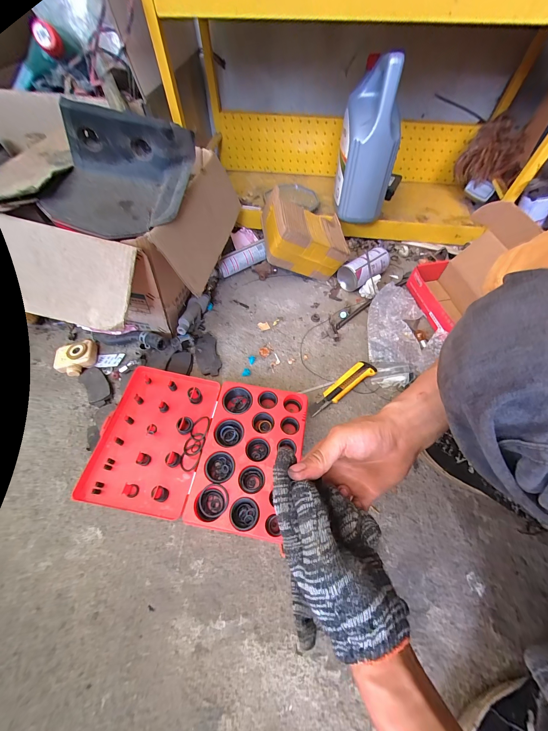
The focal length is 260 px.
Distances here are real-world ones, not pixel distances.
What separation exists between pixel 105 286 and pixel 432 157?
3.224 feet

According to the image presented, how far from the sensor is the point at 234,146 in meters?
0.834

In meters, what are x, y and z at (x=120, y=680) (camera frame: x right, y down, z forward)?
(-0.192, 0.394, 0.331)

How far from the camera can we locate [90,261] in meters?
0.377

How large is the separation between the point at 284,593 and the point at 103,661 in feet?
0.796

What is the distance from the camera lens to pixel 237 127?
2.611 feet

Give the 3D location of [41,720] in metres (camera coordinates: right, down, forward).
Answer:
(-0.273, 0.416, 0.311)

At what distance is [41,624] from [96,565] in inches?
3.22

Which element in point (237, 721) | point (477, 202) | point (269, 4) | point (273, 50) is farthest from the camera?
point (477, 202)

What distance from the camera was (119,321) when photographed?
0.390m

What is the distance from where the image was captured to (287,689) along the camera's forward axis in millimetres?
328

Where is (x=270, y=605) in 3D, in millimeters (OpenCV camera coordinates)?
(-5, 332, 366)

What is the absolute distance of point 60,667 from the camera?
1.097 feet

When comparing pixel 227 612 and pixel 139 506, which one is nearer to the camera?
pixel 227 612

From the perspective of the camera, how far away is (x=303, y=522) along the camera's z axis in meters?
0.219

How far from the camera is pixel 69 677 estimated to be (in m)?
0.331

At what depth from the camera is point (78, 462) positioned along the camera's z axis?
46.1 centimetres

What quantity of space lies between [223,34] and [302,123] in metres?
0.270

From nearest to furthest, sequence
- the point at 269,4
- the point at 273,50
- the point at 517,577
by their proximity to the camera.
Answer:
the point at 517,577 < the point at 269,4 < the point at 273,50

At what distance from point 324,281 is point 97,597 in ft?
2.446

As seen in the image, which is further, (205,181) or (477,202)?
(477,202)

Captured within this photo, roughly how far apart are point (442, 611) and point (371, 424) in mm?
318
